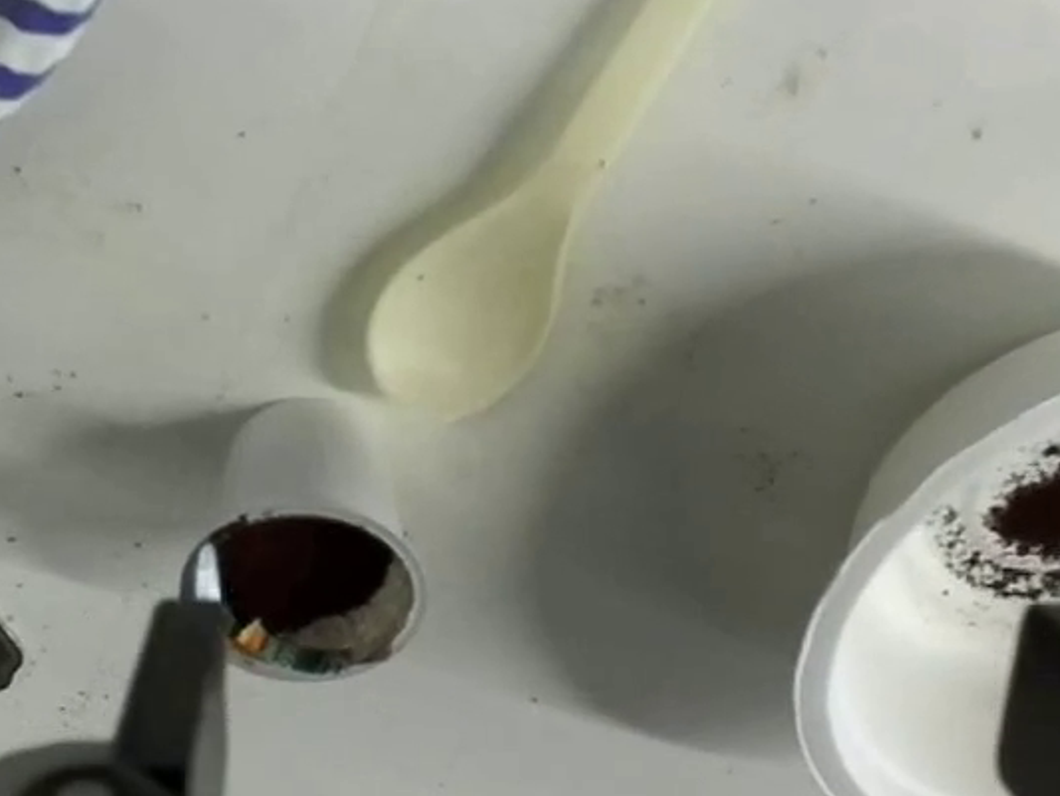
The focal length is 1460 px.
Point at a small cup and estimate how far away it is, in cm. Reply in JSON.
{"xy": [305, 562], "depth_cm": 31.1}
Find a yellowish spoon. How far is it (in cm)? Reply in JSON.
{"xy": [474, 263], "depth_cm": 29.5}
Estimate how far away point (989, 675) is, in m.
0.362
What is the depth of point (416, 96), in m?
0.276
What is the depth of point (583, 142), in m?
0.282
